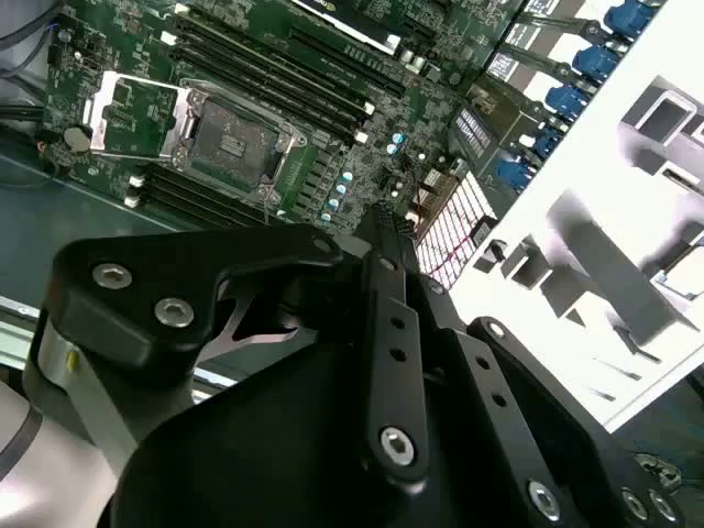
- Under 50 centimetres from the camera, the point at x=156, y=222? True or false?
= True.
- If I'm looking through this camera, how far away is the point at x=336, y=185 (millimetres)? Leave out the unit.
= 357
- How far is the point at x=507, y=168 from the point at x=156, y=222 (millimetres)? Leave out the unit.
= 292
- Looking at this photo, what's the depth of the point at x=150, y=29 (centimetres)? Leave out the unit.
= 30.4
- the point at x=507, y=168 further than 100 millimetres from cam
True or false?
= True.
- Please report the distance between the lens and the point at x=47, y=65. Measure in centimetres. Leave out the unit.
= 33.1
